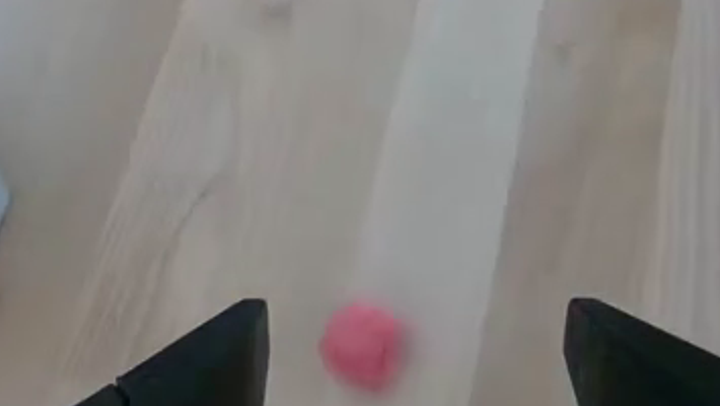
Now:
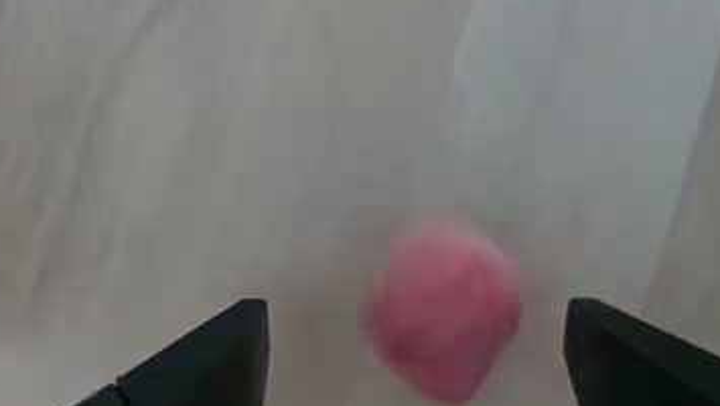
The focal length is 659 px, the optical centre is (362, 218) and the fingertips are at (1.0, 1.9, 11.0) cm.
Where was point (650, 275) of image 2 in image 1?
[477, 334]
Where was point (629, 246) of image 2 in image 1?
[461, 316]
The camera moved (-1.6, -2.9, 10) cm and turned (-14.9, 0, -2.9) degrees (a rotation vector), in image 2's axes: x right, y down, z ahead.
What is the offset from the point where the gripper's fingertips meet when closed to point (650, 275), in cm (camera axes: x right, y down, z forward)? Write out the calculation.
In image 1: (477, 334)
Lens distortion: small
Corrected for the turn = (477, 334) rotated by (14.9, 0, 2.9) degrees = (474, 167)
Shift in x = 474 - 650 = -176 px
Pixels from centre = 474 - 362 = 112 px
Depth = (focal length * move right - pixels from centre * move ahead) / shift = (659 * (-1.6) - 112 * 10) / (-176) = (-1054.4 - 1120) / (-176) = -2174.4 / (-176) = 12.4 cm
Right of the camera = (x - centre x) * depth / focal length = (650 - 362) * 12.4 / 659 = 5.4 cm
Down from the camera = (y - centre y) * depth / focal length = (275 - 218) * 12.4 / 659 = 1.1 cm
Offset = (right, down, depth) - fingertips = (5.4, 1.1, 12.4) - (1.0, 1.9, 11.0) = (4.4, -0.8, 1.4) cm
Between the fingers? no
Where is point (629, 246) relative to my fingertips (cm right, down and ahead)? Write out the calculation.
In image 1: (461, 316)
Lens distortion: small
Corrected for the turn = (461, 316) rotated by (14.9, 0, 2.9) degrees = (460, 149)
Shift in x = 460 - 629 = -169 px
Pixels from centre = 460 - 362 = 98 px
Depth = (focal length * move right - pixels from centre * move ahead) / shift = (659 * (-1.6) - 98 * 10) / (-169) = (-1054.4 - 980) / (-169) = -2034.4 / (-169) = 12.0 cm
Right of the camera = (x - centre x) * depth / focal length = (629 - 362) * 12.0 / 659 = 4.9 cm
Down from the camera = (y - centre y) * depth / focal length = (246 - 218) * 12.0 / 659 = 0.5 cm
Offset = (right, down, depth) - fingertips = (4.9, 0.5, 12.0) - (1.0, 1.9, 11.0) = (3.9, -1.4, 1.0) cm
Between the fingers? maybe
